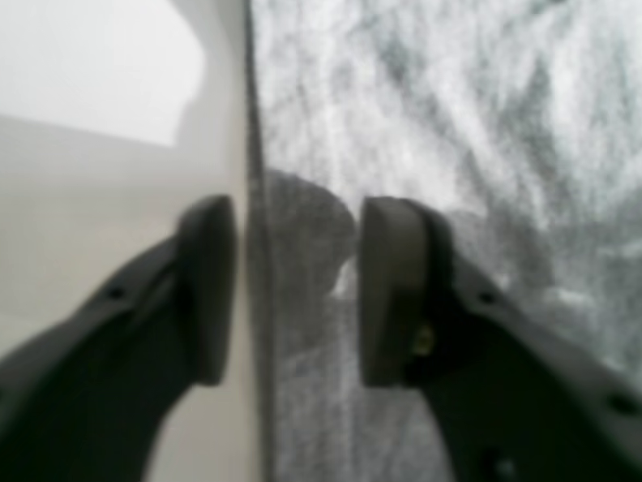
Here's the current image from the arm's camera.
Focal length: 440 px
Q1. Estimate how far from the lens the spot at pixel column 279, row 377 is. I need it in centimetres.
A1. 11.7

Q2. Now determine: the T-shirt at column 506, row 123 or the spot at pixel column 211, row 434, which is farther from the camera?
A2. T-shirt at column 506, row 123

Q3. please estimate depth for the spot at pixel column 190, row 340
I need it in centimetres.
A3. 8.7

